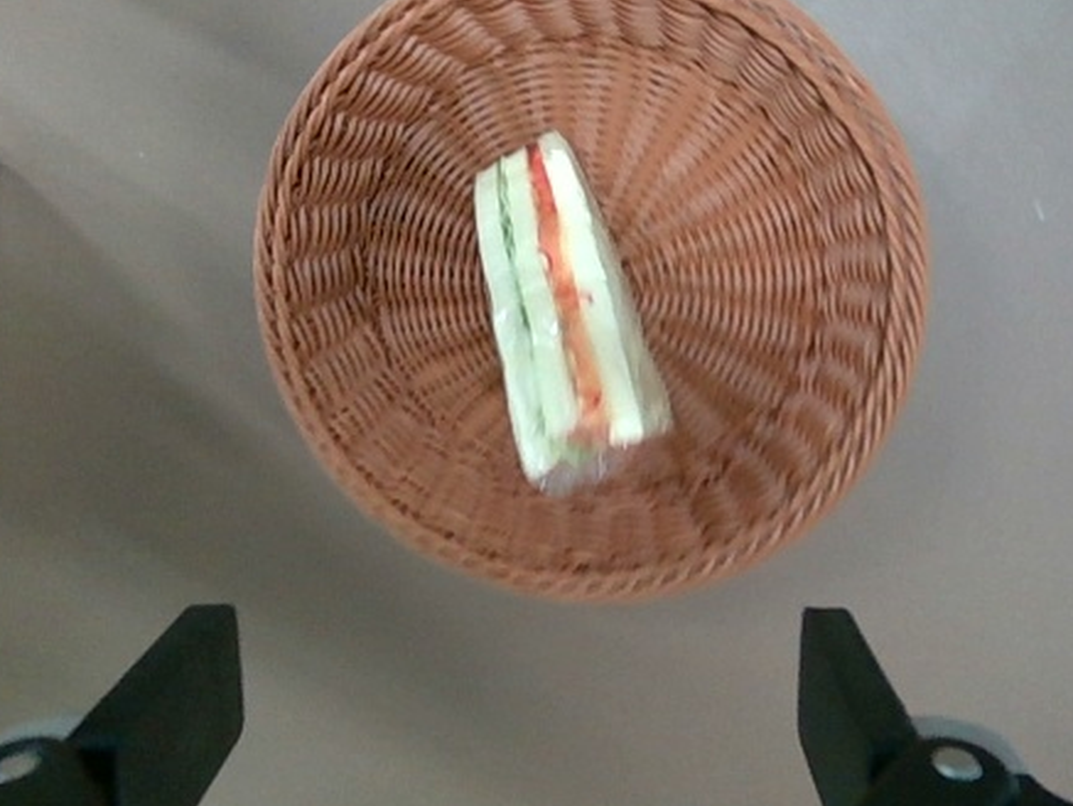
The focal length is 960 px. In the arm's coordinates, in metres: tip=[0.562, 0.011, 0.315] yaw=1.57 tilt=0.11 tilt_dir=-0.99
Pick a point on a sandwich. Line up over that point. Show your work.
Sandwich: pixel (570, 315)
Going straight down, the gripper lands at: (614, 325)
Gap right in the picture ≈ -0.017 m
Gap up in the picture ≈ 0.003 m
Picture right, in the arm's axes = (cos(yaw), sin(yaw)) = (cos(1.57), sin(1.57)) = (0.001, 1.000)
Picture up, in the arm's axes = (-sin(yaw), cos(yaw)) = (-1.000, 0.001)
Move = gap right × picture right + gap up × picture up = -0.017 × (0.001, 1.000) + 0.003 × (-1.000, 0.001) = (-0.003, -0.017) m
New position = tip + move = (0.562, 0.011) + (-0.003, -0.017) = (0.559, -0.006) m
Distance to move = √((-0.003)² + (-0.017)²) = 0.017 m
Already lined up (within 0.02 m)? 0.017 < 0.02, so yes
